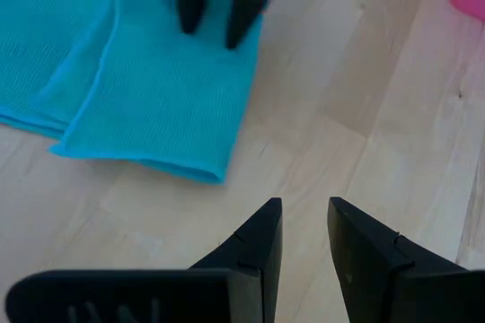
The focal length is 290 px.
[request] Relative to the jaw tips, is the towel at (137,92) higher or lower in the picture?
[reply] higher
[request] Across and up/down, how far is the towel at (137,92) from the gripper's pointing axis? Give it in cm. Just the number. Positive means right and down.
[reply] [-10.6, -3.4]
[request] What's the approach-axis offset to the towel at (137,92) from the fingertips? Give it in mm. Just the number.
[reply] 110
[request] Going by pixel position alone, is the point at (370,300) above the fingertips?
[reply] no
